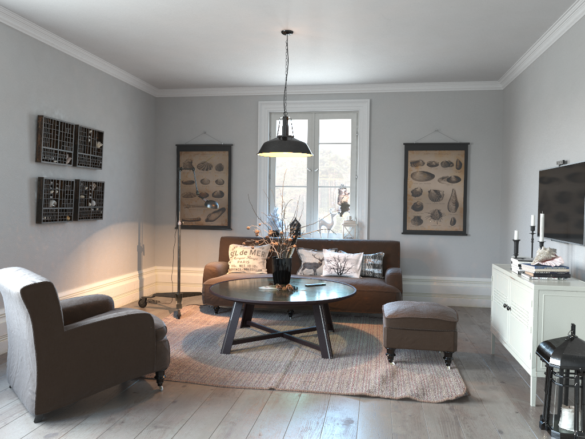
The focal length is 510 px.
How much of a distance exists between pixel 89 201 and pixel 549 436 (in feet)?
14.8

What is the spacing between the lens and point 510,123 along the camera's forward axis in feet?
19.0

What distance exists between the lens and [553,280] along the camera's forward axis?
3.33 m

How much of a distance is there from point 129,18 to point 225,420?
10.5 ft

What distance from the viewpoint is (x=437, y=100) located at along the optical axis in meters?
6.26

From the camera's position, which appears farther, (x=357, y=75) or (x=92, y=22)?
(x=357, y=75)

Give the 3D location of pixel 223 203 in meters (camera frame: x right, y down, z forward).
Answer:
(-0.92, -0.16, 6.71)

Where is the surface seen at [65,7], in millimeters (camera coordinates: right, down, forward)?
(-1761, -1624, 3938)

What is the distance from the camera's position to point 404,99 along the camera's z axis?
249 inches

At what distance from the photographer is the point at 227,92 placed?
263 inches

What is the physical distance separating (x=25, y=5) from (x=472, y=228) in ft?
17.0

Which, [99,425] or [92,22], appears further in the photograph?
[92,22]

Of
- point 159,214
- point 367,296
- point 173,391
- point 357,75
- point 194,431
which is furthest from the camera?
point 159,214

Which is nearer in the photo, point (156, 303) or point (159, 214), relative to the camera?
point (156, 303)

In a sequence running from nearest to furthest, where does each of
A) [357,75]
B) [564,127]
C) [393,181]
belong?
[564,127]
[357,75]
[393,181]

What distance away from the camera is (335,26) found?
427 centimetres

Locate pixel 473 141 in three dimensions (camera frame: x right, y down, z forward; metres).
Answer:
(2.22, -0.91, 6.20)

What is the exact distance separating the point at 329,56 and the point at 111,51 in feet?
7.19

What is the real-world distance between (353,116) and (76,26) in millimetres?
3401

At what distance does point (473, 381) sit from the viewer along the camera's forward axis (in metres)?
3.58

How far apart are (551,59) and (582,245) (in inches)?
71.5

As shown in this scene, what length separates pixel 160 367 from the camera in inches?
128

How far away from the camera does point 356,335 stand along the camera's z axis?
474cm
